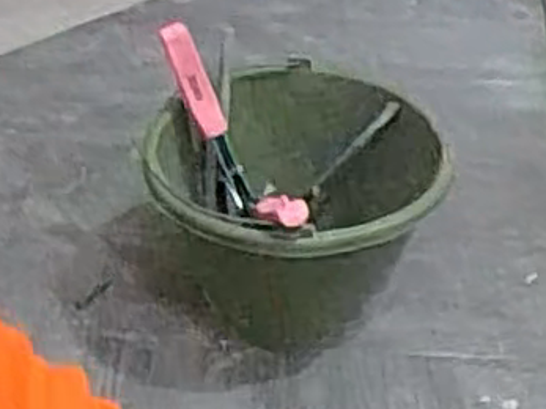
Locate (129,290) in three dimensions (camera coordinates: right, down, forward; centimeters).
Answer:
(-13.5, 8.1, 98.5)

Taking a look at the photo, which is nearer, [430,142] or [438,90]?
[430,142]

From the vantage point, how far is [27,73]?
50.00 inches

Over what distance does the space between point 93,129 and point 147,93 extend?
8.3 cm

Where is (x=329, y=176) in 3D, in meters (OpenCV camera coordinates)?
(0.052, -0.026, 0.964)

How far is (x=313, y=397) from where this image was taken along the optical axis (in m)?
0.869

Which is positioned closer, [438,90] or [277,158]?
[277,158]

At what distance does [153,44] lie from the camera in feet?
4.374

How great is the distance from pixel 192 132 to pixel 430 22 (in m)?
0.586

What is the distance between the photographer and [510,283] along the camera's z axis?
0.985m

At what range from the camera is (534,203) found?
3.556ft

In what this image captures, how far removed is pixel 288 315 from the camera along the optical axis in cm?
95.0

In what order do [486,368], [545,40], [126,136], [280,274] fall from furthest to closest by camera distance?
[545,40], [126,136], [280,274], [486,368]

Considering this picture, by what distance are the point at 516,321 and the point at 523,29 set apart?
22.14 inches

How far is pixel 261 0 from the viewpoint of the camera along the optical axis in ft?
4.826

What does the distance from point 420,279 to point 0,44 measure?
65.1cm

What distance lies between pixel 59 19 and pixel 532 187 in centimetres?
66.2

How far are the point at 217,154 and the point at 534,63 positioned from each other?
56.9 cm

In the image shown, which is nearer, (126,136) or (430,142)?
(430,142)

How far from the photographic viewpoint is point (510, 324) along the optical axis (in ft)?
3.093

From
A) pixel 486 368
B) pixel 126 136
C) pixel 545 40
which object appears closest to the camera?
pixel 486 368

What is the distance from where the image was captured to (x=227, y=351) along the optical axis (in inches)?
36.44

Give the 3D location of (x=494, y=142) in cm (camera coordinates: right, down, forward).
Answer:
(25.1, -7.0, 118.0)
